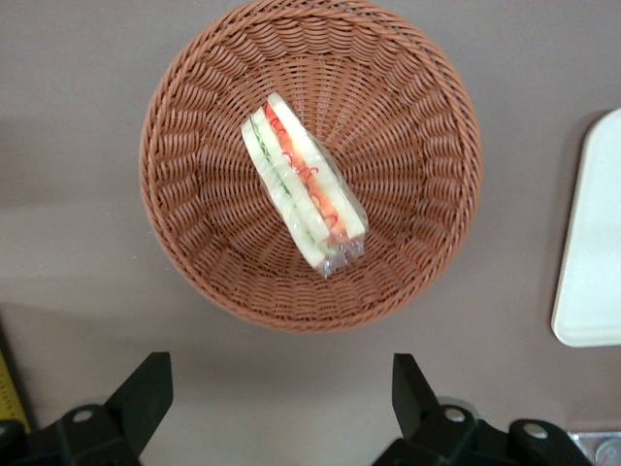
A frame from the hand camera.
**Question:** How far are the pincers' tips from the basket at (363,78)? Use inches. No need to be exact.
**Answer:** 10 inches

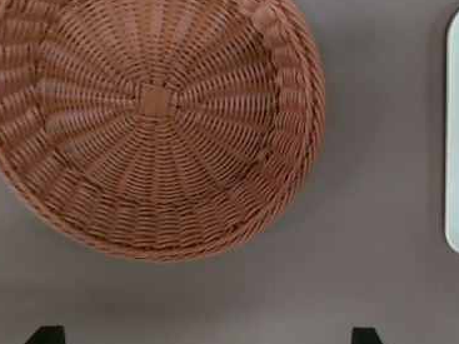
**Question:** How far are the pincers' tips from the basket at (149,91)? Use inches. No need to be exact.
**Answer:** 12 inches

